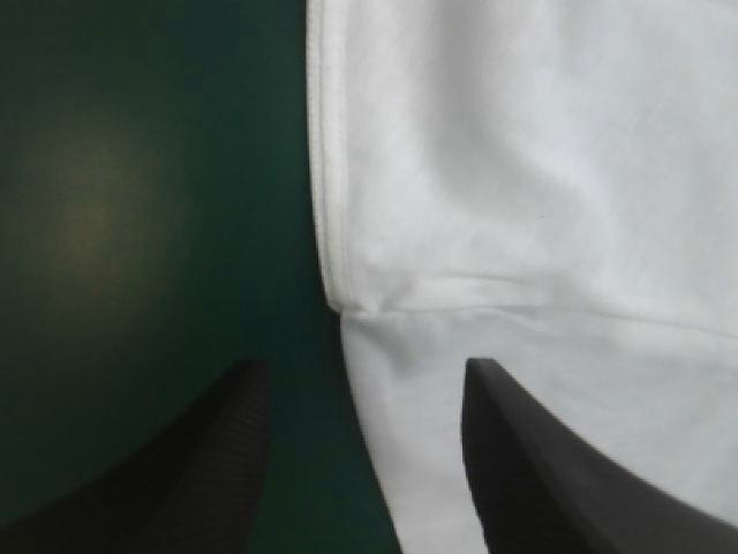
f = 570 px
Measured from the camera, the point at (50,254) is 158 mm away.
The point at (173,269) sits 161 mm from the camera.
From the lens, the point at (649,426) is about 182 mm away.
Between the point at (649,426) and the point at (50,254), the distance is 186 mm.
The point at (122,255) lies at a distance from the point at (322,433) of about 78 mm.
Looking through the camera, the point at (122,255) is about 160 mm away.
Measured from the camera, the point at (383,121) is 162 mm away.
Looking through the camera, the point at (674,297) is about 177 mm away.
